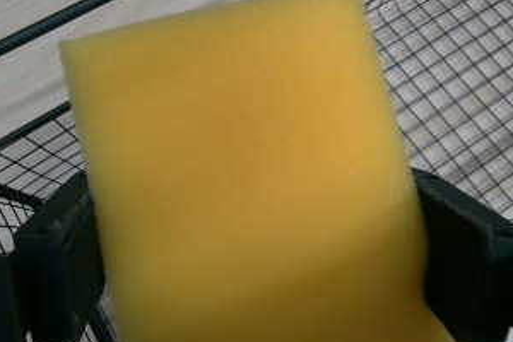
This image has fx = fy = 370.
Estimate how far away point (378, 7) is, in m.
0.239
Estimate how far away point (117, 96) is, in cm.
7.6
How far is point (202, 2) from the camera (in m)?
0.244
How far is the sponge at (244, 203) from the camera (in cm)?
7.9
